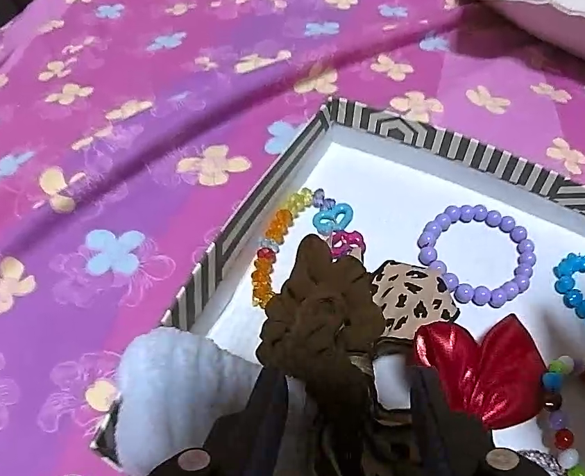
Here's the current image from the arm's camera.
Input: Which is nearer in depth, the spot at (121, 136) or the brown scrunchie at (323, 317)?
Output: That would be the brown scrunchie at (323, 317).
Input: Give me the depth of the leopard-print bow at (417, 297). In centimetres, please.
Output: The camera is 18.1 cm from the leopard-print bow at (417, 297).
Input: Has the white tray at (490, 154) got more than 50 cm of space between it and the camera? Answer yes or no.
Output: no
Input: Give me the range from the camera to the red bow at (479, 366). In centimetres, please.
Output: The red bow at (479, 366) sits about 15.9 cm away.
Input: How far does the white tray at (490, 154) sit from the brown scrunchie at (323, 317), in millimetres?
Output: Around 157 mm.
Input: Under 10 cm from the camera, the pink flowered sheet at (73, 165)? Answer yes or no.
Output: no
